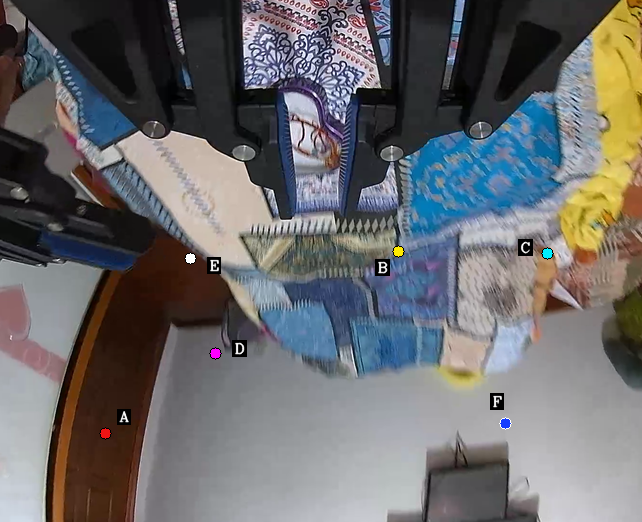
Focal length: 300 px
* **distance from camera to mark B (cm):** 47
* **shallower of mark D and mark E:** mark E
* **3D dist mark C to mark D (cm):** 202
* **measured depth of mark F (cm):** 106
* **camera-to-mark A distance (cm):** 125
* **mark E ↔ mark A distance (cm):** 130
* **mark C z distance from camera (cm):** 55
